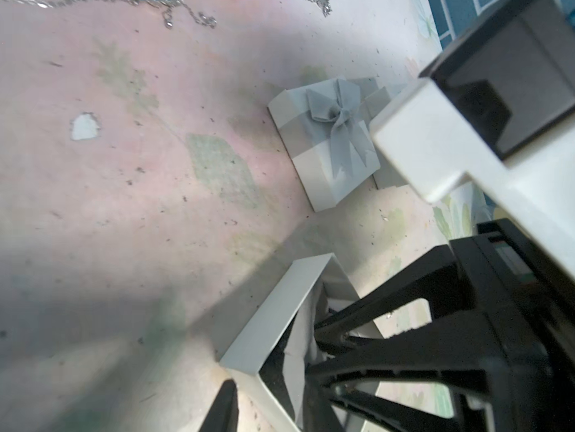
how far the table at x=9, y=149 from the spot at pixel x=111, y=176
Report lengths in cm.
3.2 cm.
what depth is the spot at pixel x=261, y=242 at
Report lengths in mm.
157 mm.
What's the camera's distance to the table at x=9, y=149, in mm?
92 mm.
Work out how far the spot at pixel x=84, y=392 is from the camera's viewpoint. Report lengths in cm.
9.3 cm.
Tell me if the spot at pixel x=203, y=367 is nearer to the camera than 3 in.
No.
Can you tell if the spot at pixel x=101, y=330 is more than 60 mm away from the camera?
Yes.
